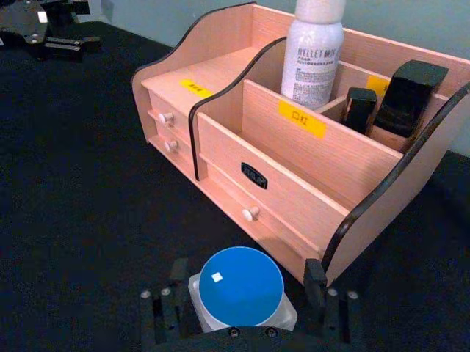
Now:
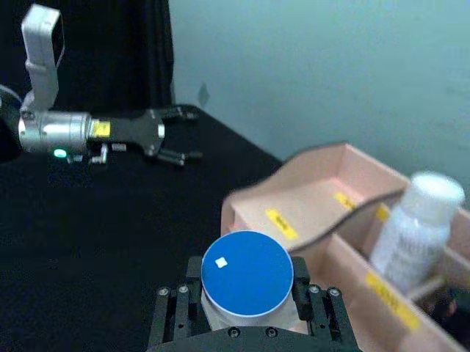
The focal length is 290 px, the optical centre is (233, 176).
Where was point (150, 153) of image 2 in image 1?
[34, 41]
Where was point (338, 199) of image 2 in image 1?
hidden
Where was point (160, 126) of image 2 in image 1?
[40, 13]
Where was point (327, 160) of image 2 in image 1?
[237, 25]
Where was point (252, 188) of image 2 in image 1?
[161, 62]
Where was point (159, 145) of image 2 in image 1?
[44, 33]
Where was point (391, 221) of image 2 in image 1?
[289, 38]
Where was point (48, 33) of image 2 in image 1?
out of view
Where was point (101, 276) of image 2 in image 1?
[17, 187]
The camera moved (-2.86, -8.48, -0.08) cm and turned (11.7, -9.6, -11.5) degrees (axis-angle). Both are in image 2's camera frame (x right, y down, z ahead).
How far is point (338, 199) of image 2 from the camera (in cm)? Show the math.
In image 1: hidden, so can't triangulate
Depth by eye ≈ 37.6 cm
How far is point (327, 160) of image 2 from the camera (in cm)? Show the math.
In image 1: (237, 25)
Lens distortion: small
With the camera's turn undone = (237, 25) rotated by (-11.7, 9.6, 11.5) degrees = (307, 99)
Disparity in y = 99 − 160 = -61 px
Pixels from centre = 99 − 176 = -77 px
Depth = (focal length × move down − pixels from centre × move ahead) / disparity = (290 × (-8.48) − (-77) × (-0.08)) / (-61) = (-2459.2 − 6.16) / (-61) = -2465.36 / (-61) = 40.4 cm
